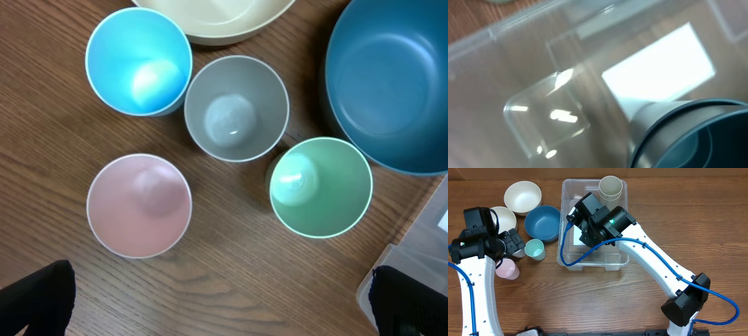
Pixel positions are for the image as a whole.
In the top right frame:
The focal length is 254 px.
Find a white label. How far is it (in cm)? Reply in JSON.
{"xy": [656, 59], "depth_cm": 30.4}
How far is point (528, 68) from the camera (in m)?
0.289
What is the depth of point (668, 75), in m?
0.306
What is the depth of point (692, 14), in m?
0.312
